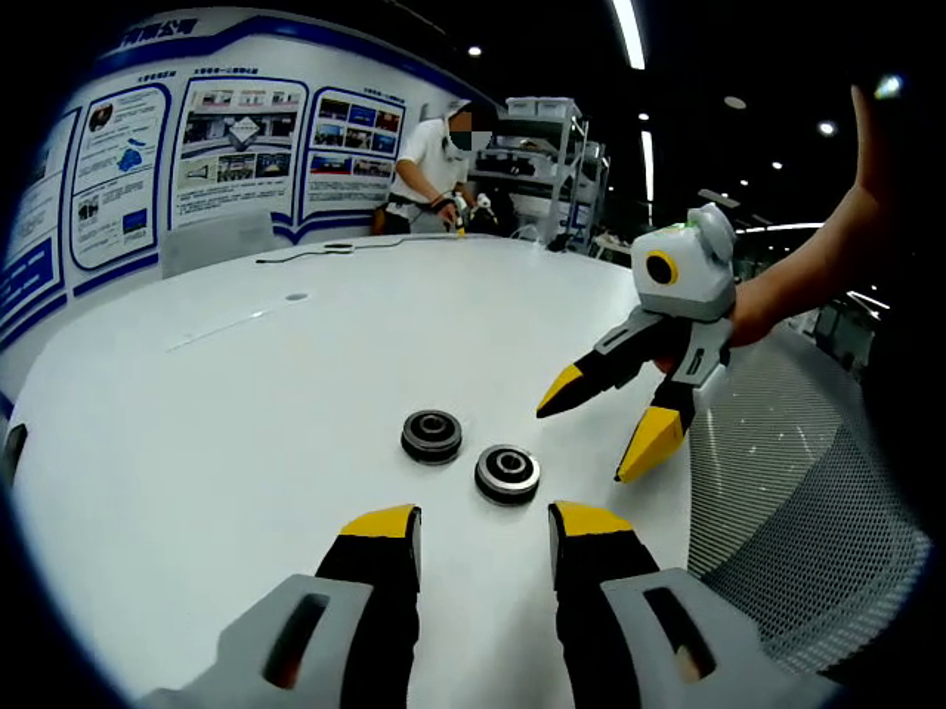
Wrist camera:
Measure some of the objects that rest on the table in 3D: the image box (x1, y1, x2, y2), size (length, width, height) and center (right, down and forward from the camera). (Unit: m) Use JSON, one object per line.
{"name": "black metal bearing", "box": [474, 445, 540, 505], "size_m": [0.041, 0.037, 0.021], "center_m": [0.022, 0.080, 0.193]}
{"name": "black metal bearing", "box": [401, 409, 461, 465], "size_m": [0.040, 0.038, 0.021], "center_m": [-0.030, 0.060, 0.218]}

